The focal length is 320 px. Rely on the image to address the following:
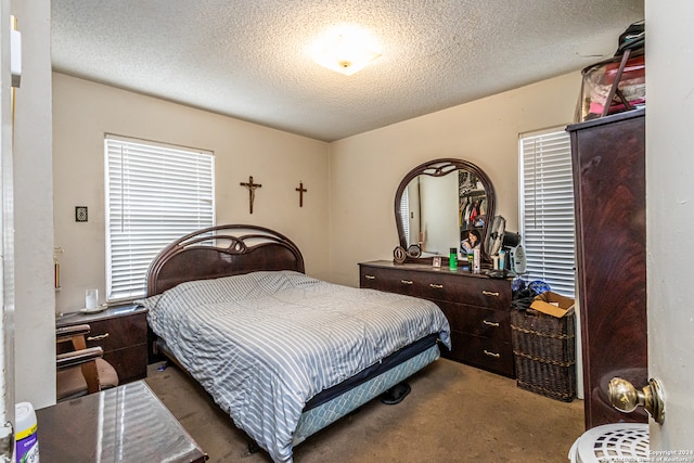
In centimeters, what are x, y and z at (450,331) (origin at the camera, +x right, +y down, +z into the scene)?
(97, 94, 303)

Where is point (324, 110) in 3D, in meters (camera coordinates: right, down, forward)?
(-0.25, -1.34, 3.56)

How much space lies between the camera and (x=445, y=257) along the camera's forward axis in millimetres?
3621

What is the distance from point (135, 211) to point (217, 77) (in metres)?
1.51

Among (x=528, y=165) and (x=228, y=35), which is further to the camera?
(x=528, y=165)

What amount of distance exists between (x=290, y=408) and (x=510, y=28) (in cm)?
265

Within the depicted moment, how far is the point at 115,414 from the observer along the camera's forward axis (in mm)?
979

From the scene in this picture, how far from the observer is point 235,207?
12.5 feet

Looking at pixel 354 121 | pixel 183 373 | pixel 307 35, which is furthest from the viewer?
pixel 354 121

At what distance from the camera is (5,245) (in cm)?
37

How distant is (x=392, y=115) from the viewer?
148 inches

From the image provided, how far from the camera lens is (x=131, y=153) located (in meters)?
3.10

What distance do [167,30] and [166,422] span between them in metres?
2.30

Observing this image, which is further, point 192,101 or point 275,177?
point 275,177

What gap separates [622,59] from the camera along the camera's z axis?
114 centimetres

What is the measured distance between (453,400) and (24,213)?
2679mm

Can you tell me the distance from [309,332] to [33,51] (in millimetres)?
1750

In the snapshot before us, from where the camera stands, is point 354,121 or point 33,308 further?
point 354,121

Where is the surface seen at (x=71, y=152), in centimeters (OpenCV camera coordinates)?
(-236, -68, 276)

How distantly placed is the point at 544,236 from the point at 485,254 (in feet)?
1.78

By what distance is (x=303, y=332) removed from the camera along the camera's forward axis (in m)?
2.03

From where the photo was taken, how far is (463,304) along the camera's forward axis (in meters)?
3.01

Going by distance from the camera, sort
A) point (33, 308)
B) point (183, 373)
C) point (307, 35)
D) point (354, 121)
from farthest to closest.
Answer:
1. point (354, 121)
2. point (183, 373)
3. point (307, 35)
4. point (33, 308)
